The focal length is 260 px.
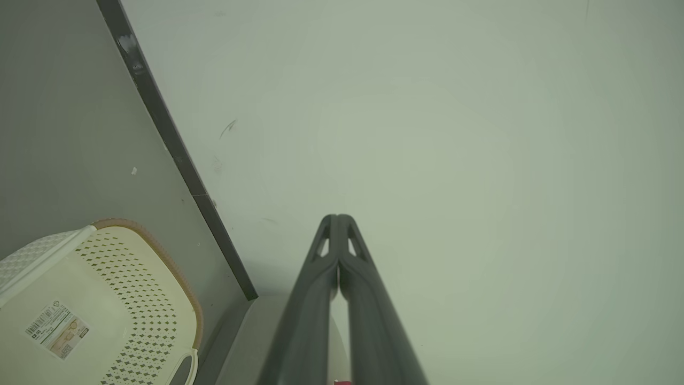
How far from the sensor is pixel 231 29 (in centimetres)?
46.4

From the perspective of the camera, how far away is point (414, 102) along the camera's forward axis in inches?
19.47

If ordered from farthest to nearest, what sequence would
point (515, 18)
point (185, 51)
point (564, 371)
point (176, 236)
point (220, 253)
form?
point (564, 371)
point (220, 253)
point (176, 236)
point (185, 51)
point (515, 18)

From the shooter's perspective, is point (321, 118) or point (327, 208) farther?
point (327, 208)

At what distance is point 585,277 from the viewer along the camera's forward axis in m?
0.63

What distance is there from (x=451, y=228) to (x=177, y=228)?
651 millimetres

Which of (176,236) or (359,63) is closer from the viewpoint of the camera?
(359,63)

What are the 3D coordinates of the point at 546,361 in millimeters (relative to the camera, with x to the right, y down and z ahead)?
(692, 598, 828)

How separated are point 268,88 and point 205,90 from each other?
13.6 cm

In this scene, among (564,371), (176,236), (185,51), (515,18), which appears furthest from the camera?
(564,371)

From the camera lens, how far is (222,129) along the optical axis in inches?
22.28

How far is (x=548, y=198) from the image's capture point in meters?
0.54

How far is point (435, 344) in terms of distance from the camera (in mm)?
859

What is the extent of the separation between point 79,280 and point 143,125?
1.040 ft

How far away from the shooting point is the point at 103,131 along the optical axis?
17.74 inches

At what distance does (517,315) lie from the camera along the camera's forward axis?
734 mm

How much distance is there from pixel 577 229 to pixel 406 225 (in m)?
0.38

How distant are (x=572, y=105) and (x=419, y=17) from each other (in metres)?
0.32

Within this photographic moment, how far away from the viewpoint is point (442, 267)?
684 mm

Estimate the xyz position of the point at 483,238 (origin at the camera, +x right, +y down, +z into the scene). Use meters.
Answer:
(0.341, 0.131, 0.622)

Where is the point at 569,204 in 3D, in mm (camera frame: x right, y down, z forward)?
(491, 43, 543)

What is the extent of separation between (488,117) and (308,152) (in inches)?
14.39
